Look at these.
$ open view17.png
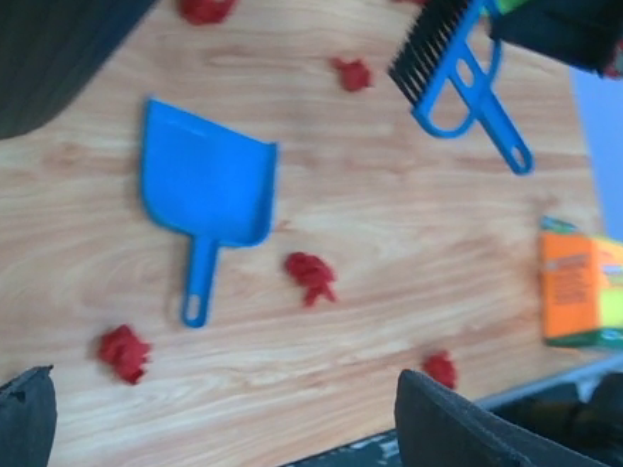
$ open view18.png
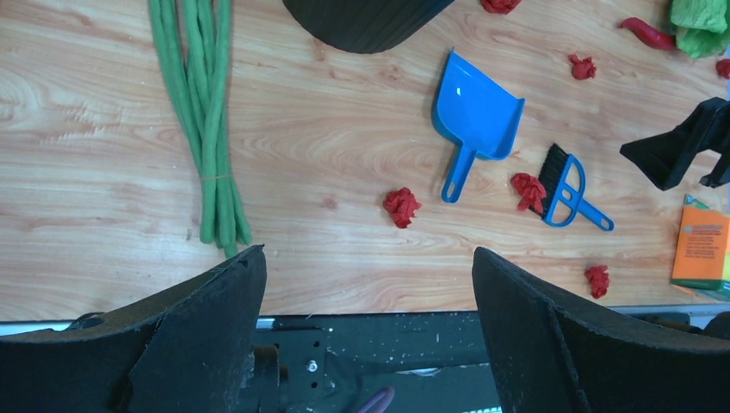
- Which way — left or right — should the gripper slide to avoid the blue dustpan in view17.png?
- right
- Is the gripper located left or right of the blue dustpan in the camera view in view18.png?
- left
